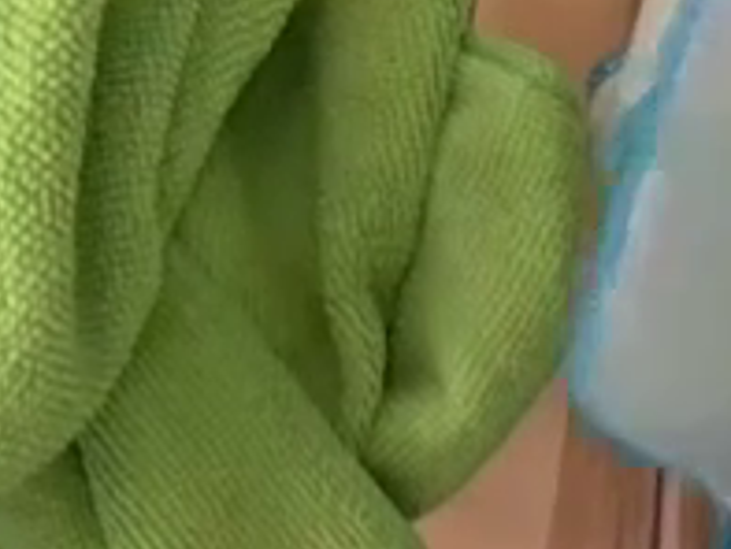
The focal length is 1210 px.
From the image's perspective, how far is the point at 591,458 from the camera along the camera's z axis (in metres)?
0.324

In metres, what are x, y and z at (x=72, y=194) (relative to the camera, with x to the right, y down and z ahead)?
(-0.040, -0.010, 0.169)

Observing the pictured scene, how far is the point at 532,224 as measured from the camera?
0.700ft

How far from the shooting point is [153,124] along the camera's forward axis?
196 millimetres

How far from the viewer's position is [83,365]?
183 mm

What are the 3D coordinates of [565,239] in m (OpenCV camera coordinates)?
(0.036, -0.006, 0.213)

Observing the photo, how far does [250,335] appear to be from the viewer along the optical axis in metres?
0.216

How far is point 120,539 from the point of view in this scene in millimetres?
199

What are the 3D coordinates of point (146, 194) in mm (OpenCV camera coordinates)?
(-34, -12, 196)

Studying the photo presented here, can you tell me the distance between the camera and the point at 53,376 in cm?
17.1

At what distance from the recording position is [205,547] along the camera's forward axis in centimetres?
20.1

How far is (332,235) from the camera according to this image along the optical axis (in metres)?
0.217
